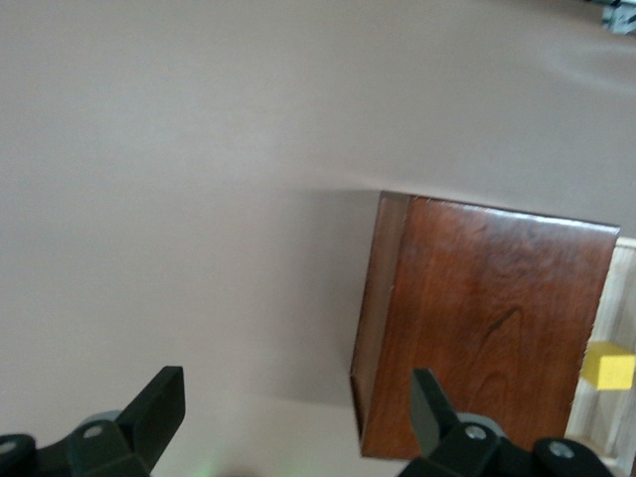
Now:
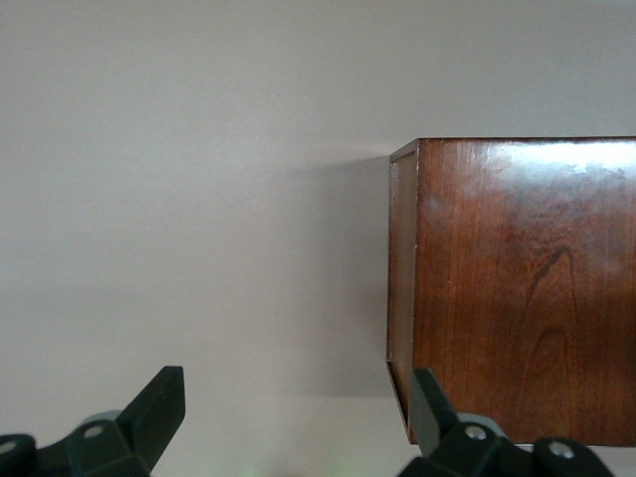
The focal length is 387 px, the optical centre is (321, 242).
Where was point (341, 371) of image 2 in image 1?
[306, 378]
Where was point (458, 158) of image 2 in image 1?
[440, 216]
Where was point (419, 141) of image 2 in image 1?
[410, 197]
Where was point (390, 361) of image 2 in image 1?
[352, 376]
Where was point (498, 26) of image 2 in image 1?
[495, 90]
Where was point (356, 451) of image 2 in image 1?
[309, 453]
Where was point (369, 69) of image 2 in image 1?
[374, 108]
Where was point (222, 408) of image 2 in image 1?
[189, 399]
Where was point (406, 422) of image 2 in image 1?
[361, 433]
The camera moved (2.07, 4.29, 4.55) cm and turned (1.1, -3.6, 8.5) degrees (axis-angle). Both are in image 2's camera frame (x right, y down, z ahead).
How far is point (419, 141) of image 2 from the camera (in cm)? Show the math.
Match in image 1: (410, 197)
Lens distortion: small
With the camera's turn undone = (410, 197) rotated by (-1.1, 3.6, -8.5) degrees = (428, 189)
Disparity in y = 189 - 141 = 48 px
Pixels from centre = 189 - 242 = -53 px
Depth = (focal length * move down - pixels from centre * move ahead) / disparity = (387 * 4.29 - (-53) * 4.55) / 48 = (1660.23 - (-241.15)) / 48 = 1901.38 / 48 = 39.6 cm
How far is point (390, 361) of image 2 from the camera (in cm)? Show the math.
Match in image 1: (352, 376)
Lens distortion: small
With the camera's turn undone = (352, 376) rotated by (-1.1, 3.6, -8.5) degrees = (397, 378)
Disparity in y = 378 - 361 = 17 px
Pixels from centre = 378 - 242 = 136 px
Depth = (focal length * move down - pixels from centre * move ahead) / disparity = (387 * 4.29 - 136 * 4.55) / 17 = (1660.23 - 618.8) / 17 = 1041.43 / 17 = 61.3 cm
